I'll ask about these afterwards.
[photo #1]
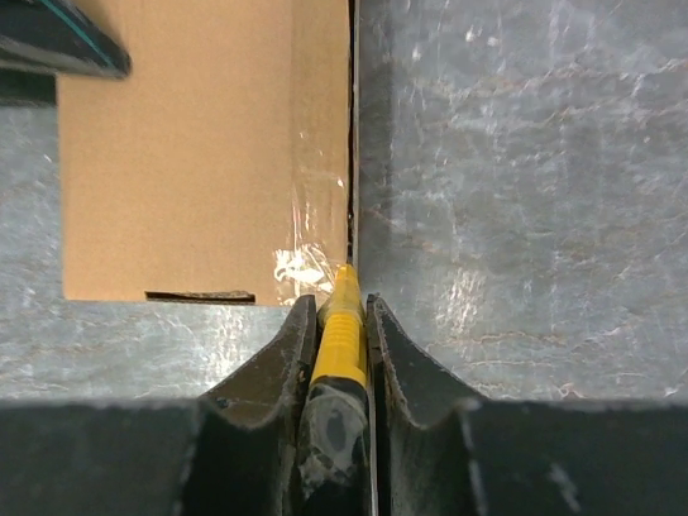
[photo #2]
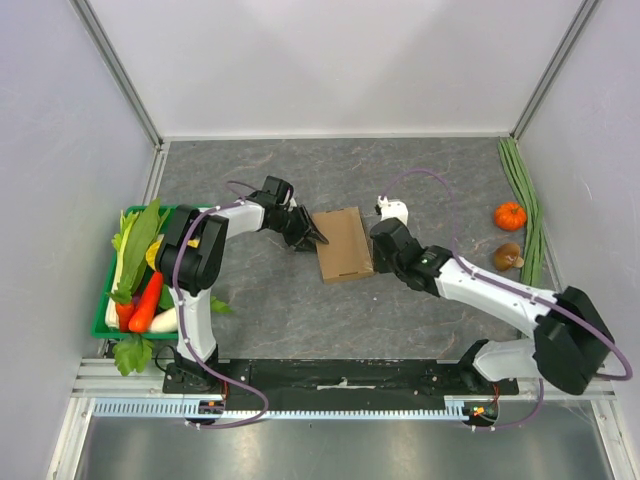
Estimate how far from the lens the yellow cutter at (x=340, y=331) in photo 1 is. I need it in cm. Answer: approximately 11.6 centimetres
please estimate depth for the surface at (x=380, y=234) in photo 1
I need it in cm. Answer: approximately 23.7 centimetres
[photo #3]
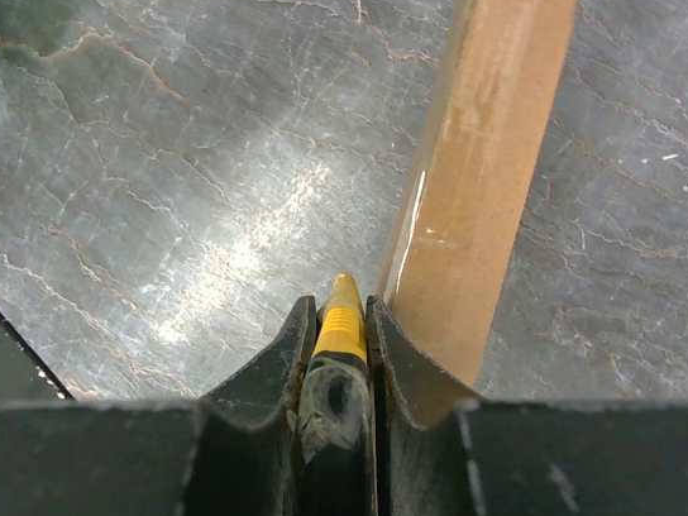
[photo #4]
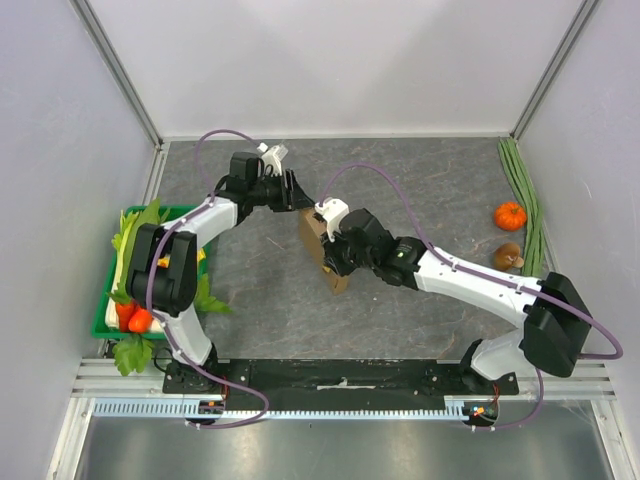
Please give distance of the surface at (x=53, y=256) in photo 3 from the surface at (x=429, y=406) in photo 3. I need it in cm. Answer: approximately 31.2 centimetres
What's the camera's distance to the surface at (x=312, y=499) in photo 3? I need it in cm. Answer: approximately 7.7 centimetres
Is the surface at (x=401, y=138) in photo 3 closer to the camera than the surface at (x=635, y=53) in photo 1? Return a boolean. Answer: false
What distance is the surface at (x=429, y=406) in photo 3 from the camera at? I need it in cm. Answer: approximately 7.4 centimetres
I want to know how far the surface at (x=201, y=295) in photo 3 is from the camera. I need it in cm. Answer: approximately 30.1 centimetres
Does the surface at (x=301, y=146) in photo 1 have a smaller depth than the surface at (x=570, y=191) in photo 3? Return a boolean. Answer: true
